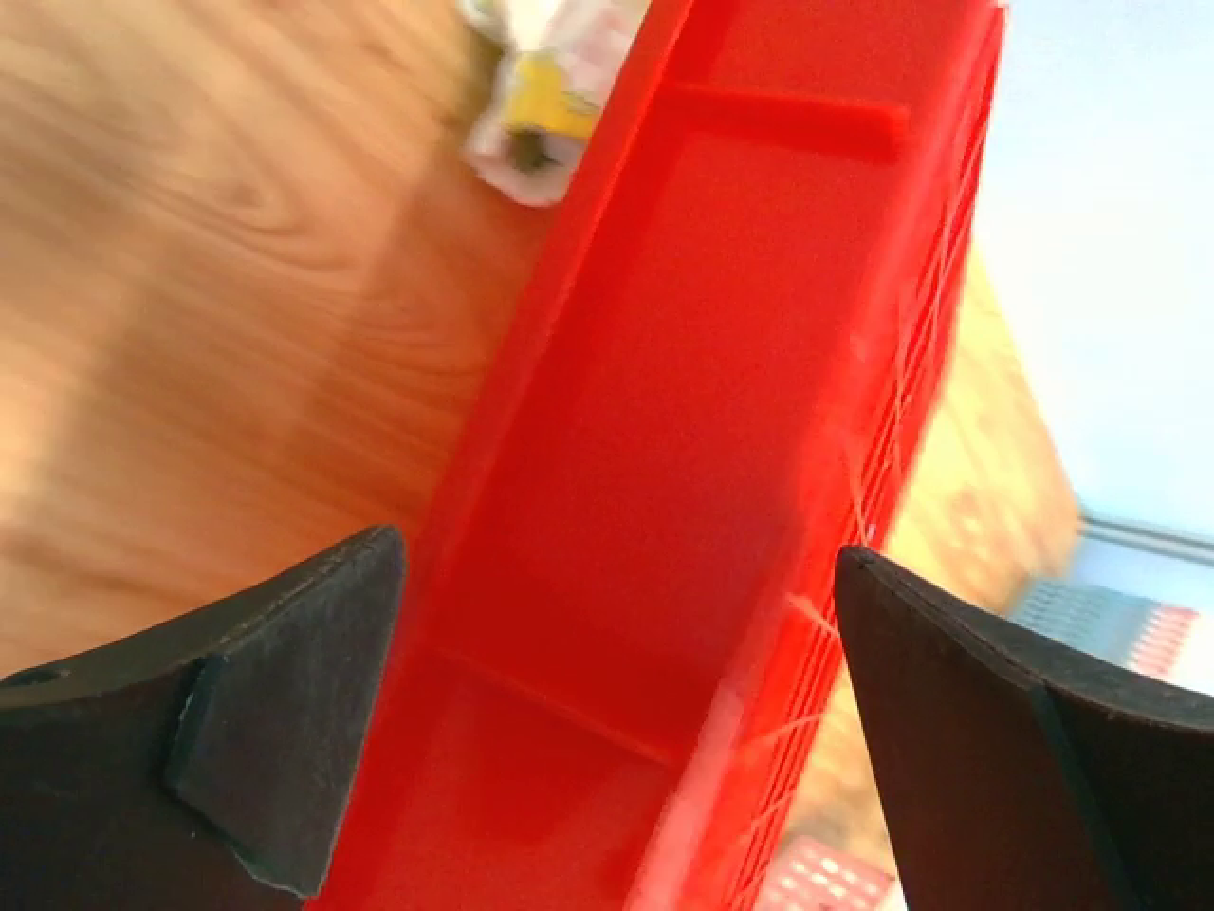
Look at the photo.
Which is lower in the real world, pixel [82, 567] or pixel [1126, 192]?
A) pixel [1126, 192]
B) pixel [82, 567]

B

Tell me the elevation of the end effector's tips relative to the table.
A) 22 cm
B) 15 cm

B

